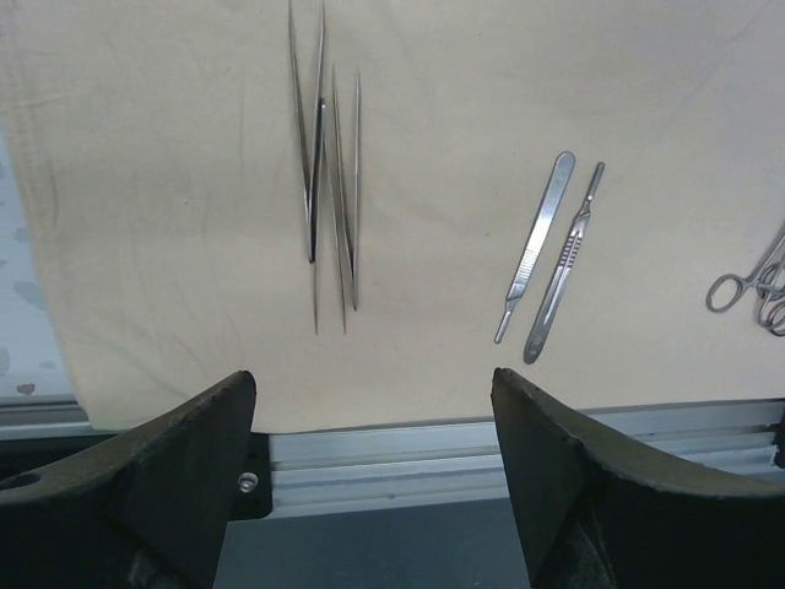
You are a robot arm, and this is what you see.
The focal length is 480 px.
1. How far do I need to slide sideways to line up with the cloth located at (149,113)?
4.6 in left
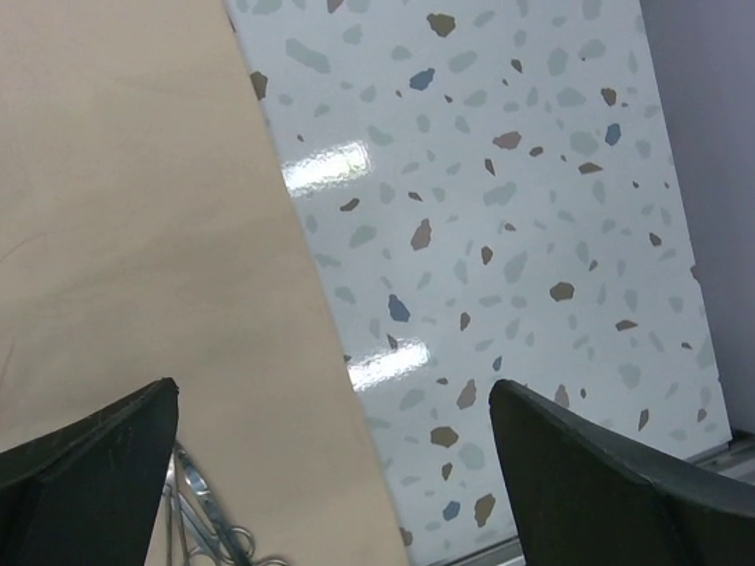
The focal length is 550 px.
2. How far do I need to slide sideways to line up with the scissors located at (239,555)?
2.7 in left
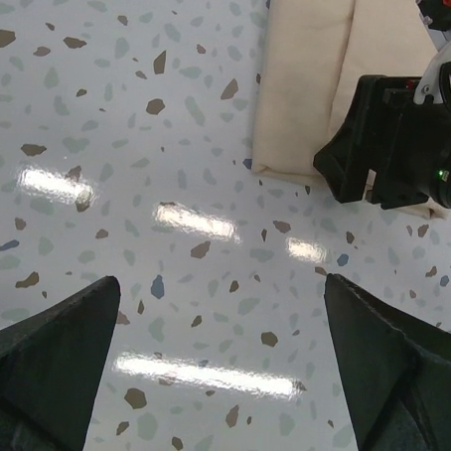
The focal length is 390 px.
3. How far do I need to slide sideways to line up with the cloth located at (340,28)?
4.5 in right
